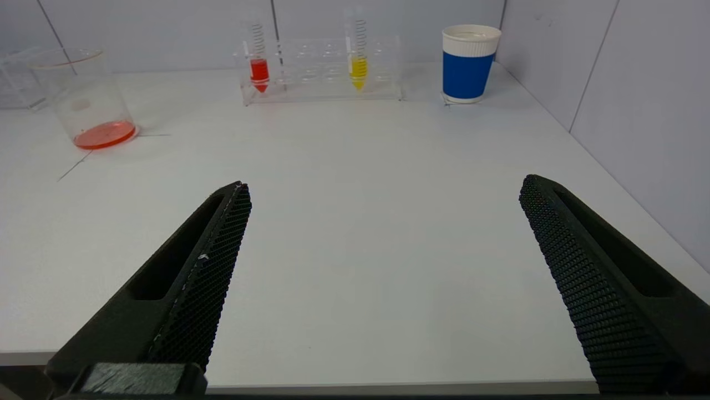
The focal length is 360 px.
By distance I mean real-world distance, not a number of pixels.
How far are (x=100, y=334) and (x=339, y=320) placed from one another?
0.618ft

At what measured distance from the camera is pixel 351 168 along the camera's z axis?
1.296 feet

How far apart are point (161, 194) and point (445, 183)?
0.290 meters

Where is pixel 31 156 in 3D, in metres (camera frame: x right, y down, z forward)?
(-0.399, -0.059, 0.438)

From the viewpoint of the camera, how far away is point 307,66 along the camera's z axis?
0.674 metres

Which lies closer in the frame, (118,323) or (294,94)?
(118,323)

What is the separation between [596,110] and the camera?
0.390 metres

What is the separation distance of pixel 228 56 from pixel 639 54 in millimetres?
620

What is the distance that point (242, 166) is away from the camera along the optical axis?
1.327ft

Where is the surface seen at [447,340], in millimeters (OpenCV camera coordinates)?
(57, 87, 231)

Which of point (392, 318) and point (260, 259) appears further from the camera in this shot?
point (260, 259)

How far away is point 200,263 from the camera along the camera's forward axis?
8.7 centimetres

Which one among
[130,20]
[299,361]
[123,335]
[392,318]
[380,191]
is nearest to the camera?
[123,335]

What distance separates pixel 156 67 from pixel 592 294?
791 mm

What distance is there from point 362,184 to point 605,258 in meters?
0.292

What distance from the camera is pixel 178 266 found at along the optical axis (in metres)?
0.090

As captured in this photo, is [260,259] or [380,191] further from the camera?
[380,191]

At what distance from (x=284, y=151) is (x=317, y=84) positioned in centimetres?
17.3

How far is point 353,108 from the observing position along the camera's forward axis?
0.517 m

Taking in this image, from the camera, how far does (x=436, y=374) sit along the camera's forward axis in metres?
0.213

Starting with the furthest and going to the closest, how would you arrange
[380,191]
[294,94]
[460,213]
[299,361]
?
[294,94] > [380,191] > [460,213] > [299,361]

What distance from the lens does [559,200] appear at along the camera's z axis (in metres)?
0.105

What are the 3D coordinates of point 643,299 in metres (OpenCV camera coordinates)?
(0.059, 0.019, 0.073)
